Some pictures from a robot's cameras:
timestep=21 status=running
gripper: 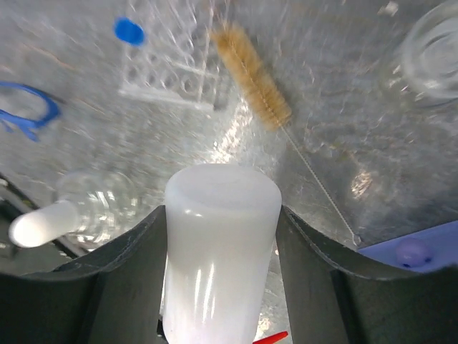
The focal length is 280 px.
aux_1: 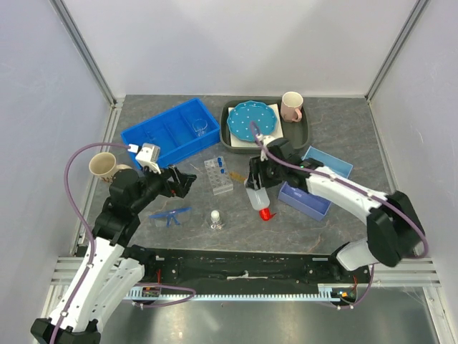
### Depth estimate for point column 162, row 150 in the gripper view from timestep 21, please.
274 millimetres.

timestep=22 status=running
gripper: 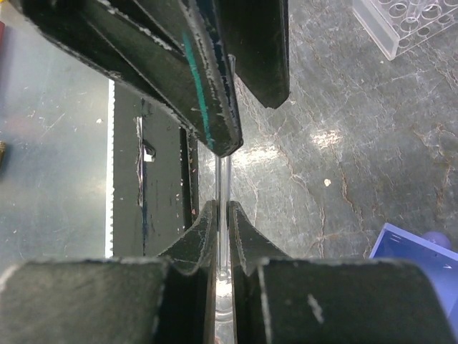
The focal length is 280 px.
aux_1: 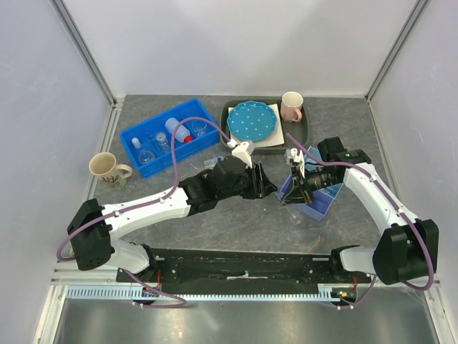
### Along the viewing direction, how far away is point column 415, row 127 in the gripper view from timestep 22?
262 millimetres.

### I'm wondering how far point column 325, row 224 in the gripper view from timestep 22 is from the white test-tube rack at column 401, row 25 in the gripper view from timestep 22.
198 millimetres.

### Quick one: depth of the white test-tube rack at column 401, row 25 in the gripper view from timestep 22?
254 millimetres.

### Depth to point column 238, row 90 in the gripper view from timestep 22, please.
347 millimetres.

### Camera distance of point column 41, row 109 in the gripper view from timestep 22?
500 millimetres.

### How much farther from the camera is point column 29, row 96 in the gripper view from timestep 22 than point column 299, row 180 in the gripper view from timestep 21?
294 millimetres.

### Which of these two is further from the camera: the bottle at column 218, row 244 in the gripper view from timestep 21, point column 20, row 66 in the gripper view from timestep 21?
Point column 20, row 66 in the gripper view from timestep 21.

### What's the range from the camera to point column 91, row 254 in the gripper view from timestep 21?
85 millimetres.

